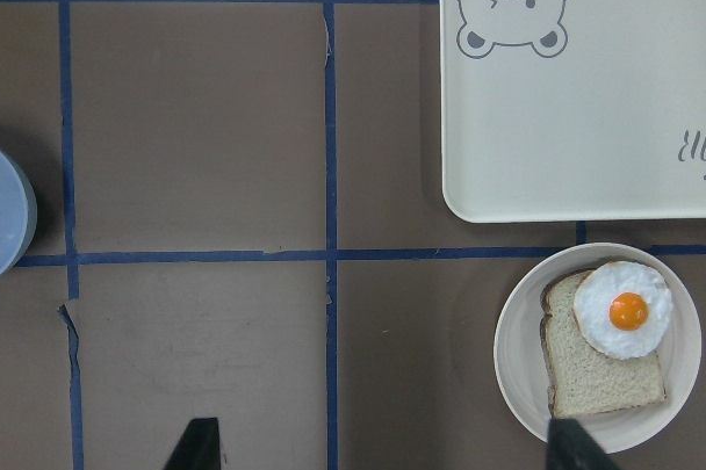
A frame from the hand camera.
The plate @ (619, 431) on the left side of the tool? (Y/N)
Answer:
N
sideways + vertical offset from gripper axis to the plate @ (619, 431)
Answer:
25.2 cm right, 16.3 cm down
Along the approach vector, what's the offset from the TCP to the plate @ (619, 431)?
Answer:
33.4 cm
